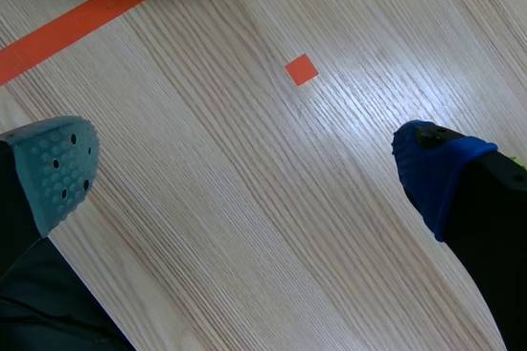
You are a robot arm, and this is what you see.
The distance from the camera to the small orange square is 29.3cm.
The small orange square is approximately 2.0cm in width.
